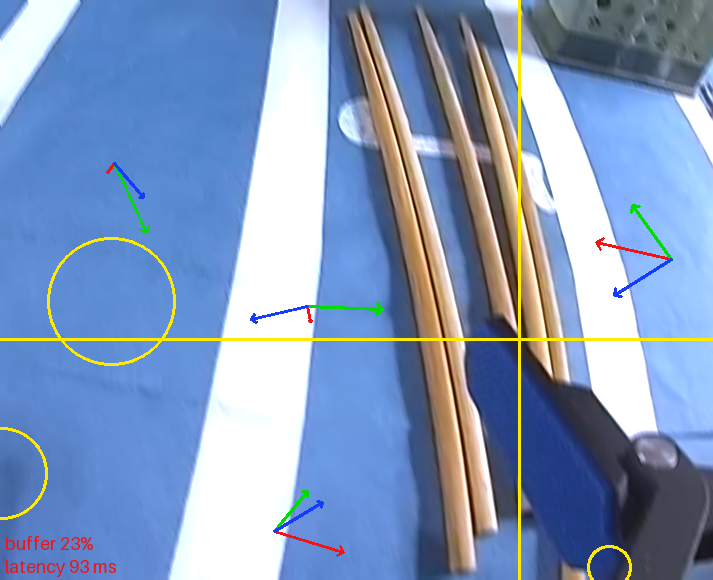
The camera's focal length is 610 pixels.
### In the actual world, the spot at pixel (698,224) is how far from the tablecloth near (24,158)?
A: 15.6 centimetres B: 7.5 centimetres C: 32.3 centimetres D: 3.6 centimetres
C

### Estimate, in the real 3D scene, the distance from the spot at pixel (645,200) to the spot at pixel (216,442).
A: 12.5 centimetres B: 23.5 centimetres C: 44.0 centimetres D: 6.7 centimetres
B

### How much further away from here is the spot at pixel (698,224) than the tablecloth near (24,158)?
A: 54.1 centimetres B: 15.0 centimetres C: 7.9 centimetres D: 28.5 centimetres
C

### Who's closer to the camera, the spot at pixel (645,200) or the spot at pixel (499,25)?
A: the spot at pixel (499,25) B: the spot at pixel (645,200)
B

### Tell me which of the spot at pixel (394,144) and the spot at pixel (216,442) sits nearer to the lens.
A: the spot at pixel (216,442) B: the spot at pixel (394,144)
A

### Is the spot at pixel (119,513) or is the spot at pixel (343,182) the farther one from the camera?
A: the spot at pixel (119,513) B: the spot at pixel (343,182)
B

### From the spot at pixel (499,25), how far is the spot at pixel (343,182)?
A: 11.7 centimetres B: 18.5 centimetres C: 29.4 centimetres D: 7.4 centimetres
B

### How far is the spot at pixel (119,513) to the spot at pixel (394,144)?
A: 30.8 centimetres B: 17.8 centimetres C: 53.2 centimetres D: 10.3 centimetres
B

